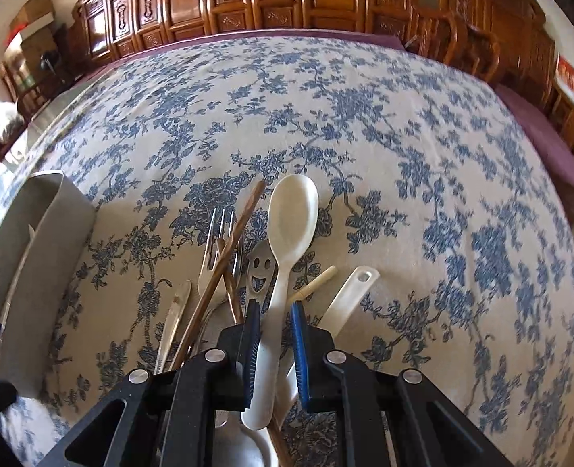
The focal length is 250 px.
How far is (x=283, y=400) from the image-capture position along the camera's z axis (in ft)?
0.34

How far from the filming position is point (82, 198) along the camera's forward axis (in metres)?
0.16

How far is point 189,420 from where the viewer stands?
0.05 metres

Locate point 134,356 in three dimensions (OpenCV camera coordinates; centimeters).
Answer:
(-9.8, 7.8, 12.4)

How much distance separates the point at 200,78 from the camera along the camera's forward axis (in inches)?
12.10

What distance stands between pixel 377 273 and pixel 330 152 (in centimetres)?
11.2

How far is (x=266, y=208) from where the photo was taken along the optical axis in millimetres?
175

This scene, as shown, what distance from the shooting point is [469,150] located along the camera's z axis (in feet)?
0.69

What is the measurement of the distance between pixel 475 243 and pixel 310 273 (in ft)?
0.45

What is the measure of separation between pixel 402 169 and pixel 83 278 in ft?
0.93

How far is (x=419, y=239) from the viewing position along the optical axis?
158 millimetres

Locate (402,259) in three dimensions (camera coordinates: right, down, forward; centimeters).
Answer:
(7.7, 1.6, 15.1)

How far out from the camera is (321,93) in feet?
0.85

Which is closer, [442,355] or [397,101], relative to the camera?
[442,355]

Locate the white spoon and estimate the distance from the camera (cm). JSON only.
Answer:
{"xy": [290, 221], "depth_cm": 16.1}

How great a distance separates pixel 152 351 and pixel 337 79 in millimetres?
353

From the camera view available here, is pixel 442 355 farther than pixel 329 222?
No

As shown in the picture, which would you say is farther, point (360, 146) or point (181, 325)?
point (360, 146)
